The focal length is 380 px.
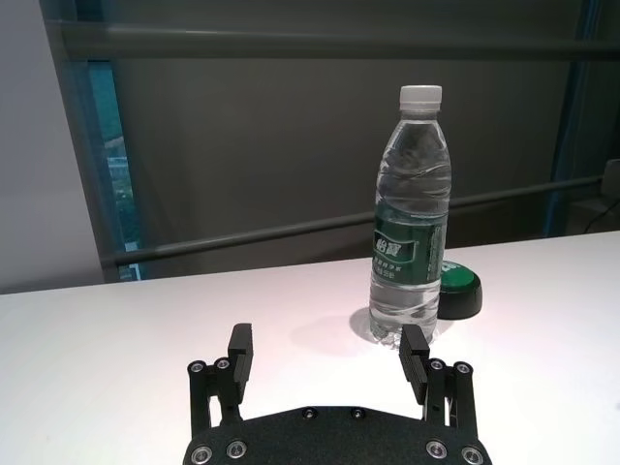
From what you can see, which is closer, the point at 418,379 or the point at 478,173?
the point at 418,379

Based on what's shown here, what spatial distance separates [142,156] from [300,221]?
1.335 ft

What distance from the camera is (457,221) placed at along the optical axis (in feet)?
3.80

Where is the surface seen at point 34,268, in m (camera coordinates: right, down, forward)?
(-0.348, 0.047, 0.479)

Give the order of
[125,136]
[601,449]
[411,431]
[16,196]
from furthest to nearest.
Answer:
[125,136] → [16,196] → [601,449] → [411,431]

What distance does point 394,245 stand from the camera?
1.004 ft

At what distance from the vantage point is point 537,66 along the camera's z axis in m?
1.06

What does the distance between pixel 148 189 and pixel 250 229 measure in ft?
0.84

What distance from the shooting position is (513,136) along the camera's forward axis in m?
1.12

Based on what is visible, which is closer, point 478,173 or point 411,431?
point 411,431

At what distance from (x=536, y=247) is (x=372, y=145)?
1.703ft

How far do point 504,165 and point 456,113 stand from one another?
9.86 inches

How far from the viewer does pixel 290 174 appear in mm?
946

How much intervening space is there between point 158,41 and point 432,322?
0.56 m

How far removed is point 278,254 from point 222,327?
626 mm

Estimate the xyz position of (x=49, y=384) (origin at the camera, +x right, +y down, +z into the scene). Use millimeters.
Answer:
(-215, 128, 315)

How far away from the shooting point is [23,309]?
43.0 cm

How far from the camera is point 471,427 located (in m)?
0.12

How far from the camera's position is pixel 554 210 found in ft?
3.98

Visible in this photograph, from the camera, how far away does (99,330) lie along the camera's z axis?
387mm

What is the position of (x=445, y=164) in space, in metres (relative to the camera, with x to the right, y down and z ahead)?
(0.103, -0.050, 0.281)

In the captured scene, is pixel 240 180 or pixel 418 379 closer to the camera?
pixel 418 379

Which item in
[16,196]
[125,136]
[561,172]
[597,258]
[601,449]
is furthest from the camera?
[561,172]
